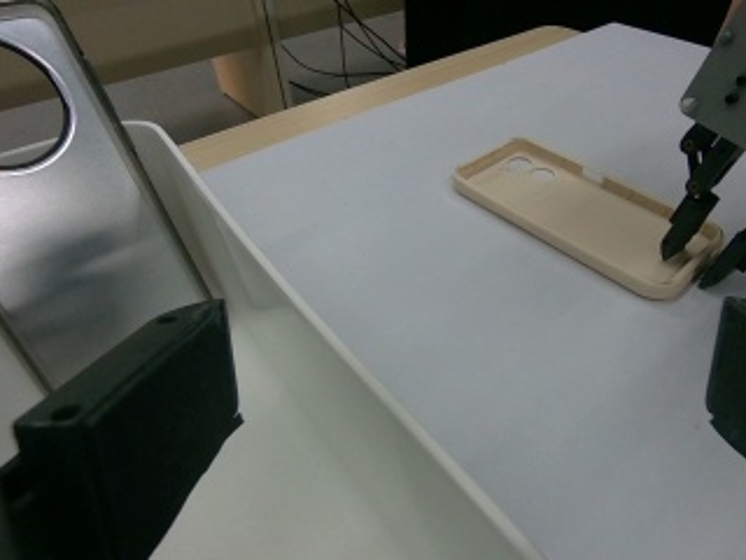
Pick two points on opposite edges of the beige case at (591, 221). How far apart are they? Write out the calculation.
Actual span ~ 17.0 cm
Edges: (465, 164), (698, 269)
Span in the image = sqrt((698 - 465)**2 + (269 - 164)**2) = 256 px
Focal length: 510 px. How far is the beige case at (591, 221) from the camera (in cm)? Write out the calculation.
Depth = focal length * actual span / span in the image = 510 * 17.0 / 256 = 33.9 cm
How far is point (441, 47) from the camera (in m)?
1.546
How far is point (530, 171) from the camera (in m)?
0.376
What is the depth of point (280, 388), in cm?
23.4
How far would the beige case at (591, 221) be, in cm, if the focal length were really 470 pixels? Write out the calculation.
Depth = focal length * actual span / span in the image = 470 * 17.0 / 256 = 31.2 cm
